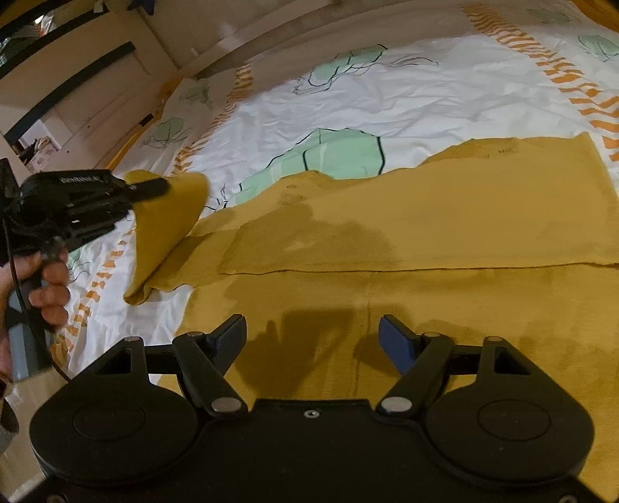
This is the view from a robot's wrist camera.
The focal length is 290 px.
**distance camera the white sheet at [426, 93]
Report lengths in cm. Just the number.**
33

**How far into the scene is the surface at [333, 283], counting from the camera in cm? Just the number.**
21

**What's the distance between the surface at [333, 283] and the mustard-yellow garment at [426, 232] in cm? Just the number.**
8

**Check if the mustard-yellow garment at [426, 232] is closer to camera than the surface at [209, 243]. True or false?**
true

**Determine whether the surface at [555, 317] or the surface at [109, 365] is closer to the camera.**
surface at [109, 365]

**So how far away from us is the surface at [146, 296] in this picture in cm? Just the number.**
32

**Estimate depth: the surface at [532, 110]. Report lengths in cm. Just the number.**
21

